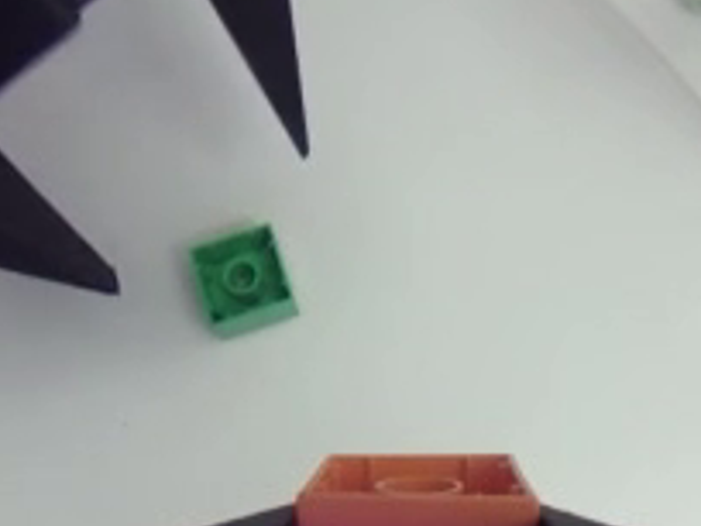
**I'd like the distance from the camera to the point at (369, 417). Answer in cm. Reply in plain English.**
About 27.9 centimeters from the camera.

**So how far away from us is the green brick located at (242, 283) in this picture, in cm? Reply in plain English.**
Maybe 29.0 centimeters.

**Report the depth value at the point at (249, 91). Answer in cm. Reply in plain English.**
That's 33.0 centimeters.

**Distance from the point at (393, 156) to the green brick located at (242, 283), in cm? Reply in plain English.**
The distance is about 8.0 centimeters.

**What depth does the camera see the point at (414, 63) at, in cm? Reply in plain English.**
The depth is 32.9 centimeters.

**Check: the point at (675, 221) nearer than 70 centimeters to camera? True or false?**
true

